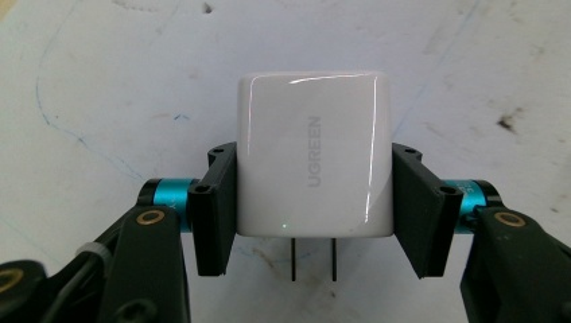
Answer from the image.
Next, the distance between the surface at (131, 101) and the surface at (377, 272). A rough figure will do.
=> 6 inches
Estimate the camera's range to the surface at (170, 27). A rough figure will do.
=> 6 inches
What's the camera's distance to the surface at (377, 272)? A rough figure will do.
=> 5 inches
